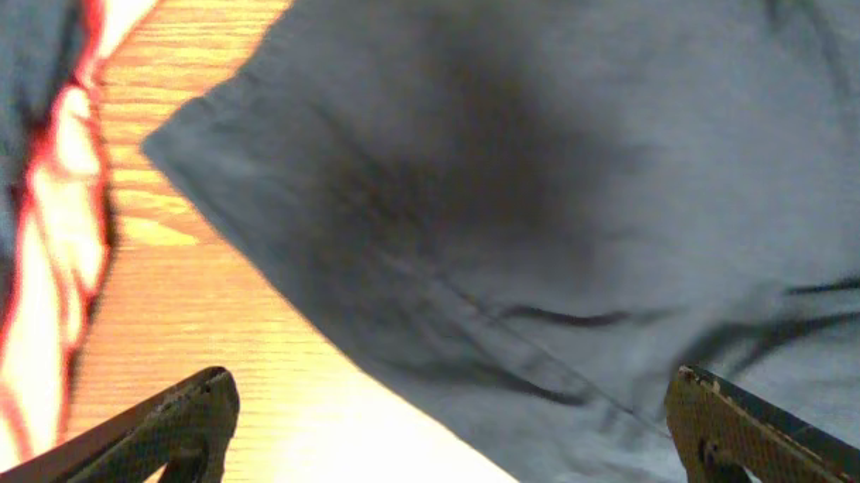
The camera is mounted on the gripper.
Distance from the fingertips to the navy garment seen at column 551, row 174: 139 millimeters.
In the photo, the cloth seen at column 71, row 14 is found to the left of the gripper.
Ignoring sideways offset, the cloth seen at column 71, row 14 is ahead of the fingertips along the approach axis by 142 millimeters.
